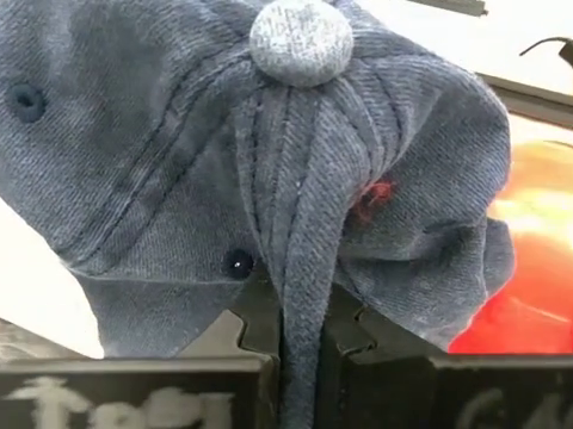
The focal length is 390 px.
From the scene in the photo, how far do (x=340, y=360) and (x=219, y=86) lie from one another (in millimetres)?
61

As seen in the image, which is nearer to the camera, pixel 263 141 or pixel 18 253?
pixel 263 141

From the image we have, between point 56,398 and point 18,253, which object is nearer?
point 56,398

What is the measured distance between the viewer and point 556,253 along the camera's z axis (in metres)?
0.174

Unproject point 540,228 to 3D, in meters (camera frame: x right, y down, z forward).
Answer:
(0.110, 0.006, 0.178)

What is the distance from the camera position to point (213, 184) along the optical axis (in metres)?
0.100

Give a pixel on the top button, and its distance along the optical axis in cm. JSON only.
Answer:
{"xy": [301, 38], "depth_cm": 7.6}

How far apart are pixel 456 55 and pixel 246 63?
0.305 m

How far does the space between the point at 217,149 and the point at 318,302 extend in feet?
0.145

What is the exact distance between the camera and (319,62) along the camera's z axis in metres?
0.076

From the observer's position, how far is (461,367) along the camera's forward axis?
0.121 feet

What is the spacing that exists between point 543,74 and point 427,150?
0.300m

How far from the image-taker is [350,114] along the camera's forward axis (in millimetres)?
80

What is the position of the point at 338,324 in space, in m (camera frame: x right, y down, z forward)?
(0.009, 0.020, 0.070)

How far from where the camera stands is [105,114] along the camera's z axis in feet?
0.317

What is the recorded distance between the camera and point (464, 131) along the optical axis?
0.315 feet

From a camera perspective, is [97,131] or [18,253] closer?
[97,131]

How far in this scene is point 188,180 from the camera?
10.1 cm
